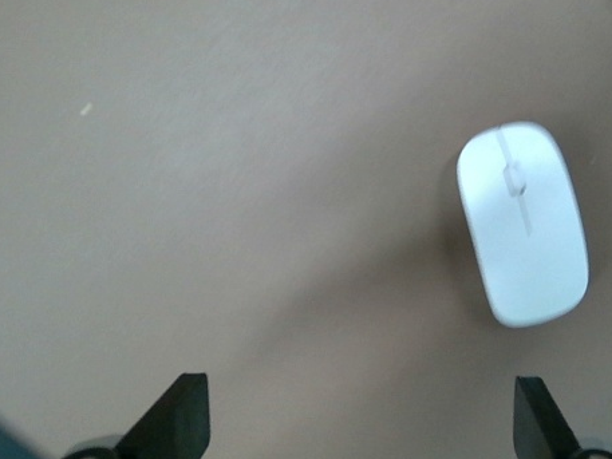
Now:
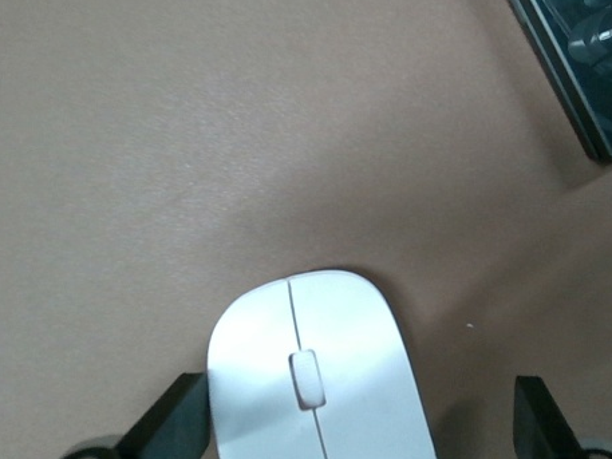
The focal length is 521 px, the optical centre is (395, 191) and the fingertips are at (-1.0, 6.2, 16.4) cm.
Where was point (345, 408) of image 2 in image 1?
[533, 194]
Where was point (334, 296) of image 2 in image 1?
[525, 135]
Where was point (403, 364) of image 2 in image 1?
[562, 175]
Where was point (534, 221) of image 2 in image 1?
out of view
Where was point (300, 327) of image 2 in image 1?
[508, 151]
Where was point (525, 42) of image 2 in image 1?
out of view
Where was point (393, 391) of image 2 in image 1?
[557, 187]
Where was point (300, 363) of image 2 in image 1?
[511, 170]
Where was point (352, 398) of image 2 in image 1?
[537, 189]
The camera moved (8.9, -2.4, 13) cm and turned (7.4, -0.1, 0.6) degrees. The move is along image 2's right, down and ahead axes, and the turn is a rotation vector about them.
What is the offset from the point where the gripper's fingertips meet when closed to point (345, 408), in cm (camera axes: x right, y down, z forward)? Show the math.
Match in image 1: (533, 194)
Lens distortion: small
With the camera's turn undone = (533, 194) rotated by (-7.4, 0.1, -0.6) degrees = (536, 260)
Disparity in x = 536 - 345 = 191 px
Pixels from centre = 536 - 395 = 141 px
Depth = (focal length · move right - pixels from centre · move ahead) / disparity = (521 · 8.9 - 141 · 13) / 191 = (4636.9 - 1833) / 191 = 2803.9 / 191 = 14.7 cm
Right of the camera = (x - centre x) · depth / focal length = (345 - 395) · 14.7 / 521 = -1.4 cm
Down from the camera = (y - centre y) · depth / focal length = (408 - 191) · 14.7 / 521 = 6.1 cm
From the fingertips = (right, down, depth) - fingertips = (-1.4, 6.1, 14.7) - (-1.0, 6.2, 16.4) = (-0.4, -0.1, -1.7) cm
Between the fingers? yes
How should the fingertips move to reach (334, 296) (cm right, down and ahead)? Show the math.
Match in image 1: (525, 135)
Lens distortion: small
With the camera's turn undone = (525, 135) rotated by (-7.4, 0.1, -0.6) degrees = (525, 201)
Disparity in x = 525 - 334 = 191 px
Pixels from centre = 525 - 395 = 130 px
Depth = (focal length · move right - pixels from centre · move ahead) / disparity = (521 · 8.9 - 130 · 13) / 191 = (4636.9 - 1690) / 191 = 2946.9 / 191 = 15.4 cm
Right of the camera = (x - centre x) · depth / focal length = (334 - 395) · 15.4 / 521 = -1.8 cm
Down from the camera = (y - centre y) · depth / focal length = (296 - 191) · 15.4 / 521 = 3.1 cm
From the fingertips = (right, down, depth) - fingertips = (-1.8, 3.1, 15.4) - (-1.0, 6.2, 16.4) = (-0.8, -3.1, -1.0) cm
Between the fingers? no
